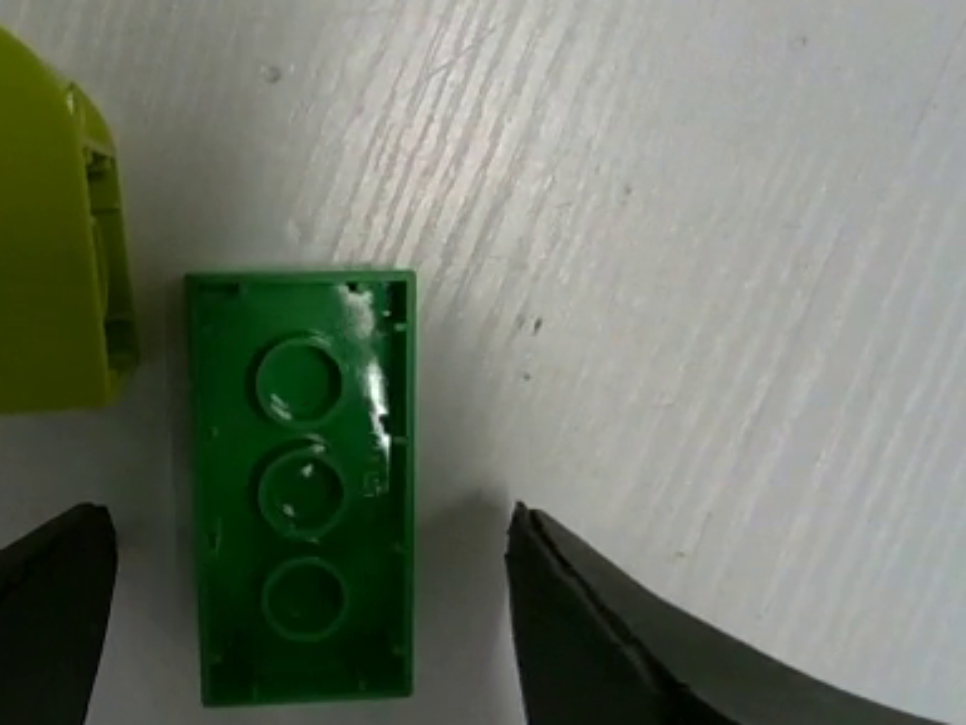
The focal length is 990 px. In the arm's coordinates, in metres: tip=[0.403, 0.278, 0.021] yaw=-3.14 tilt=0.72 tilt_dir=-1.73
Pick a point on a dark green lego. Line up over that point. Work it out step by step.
Dark green lego: at (302, 357)
Where the gripper would land: (307, 530)
Offset right in the picture ≈ -0.001 m
Offset up in the picture ≈ 0.027 m
Picture right, in the arm's axes = (cos(yaw), sin(yaw)) = (cos(-3.14), sin(-3.14)) = (-1.000, -0.002)
Picture up, in the arm's axes = (-sin(yaw), cos(yaw)) = (0.002, -1.000)
Move = offset right · picture right + offset up · picture up = -0.001 · (-1.000, -0.002) + 0.027 · (0.002, -1.000) = (0.001, -0.027) m
New position = tip + move = (0.403, 0.278) + (0.001, -0.027) = (0.404, 0.251) m
Distance to move = √(0.001² + (-0.027)²) = 0.027 m
Lined up before the move (within 0.02 m)? 0.027 ≥ 0.02, so no
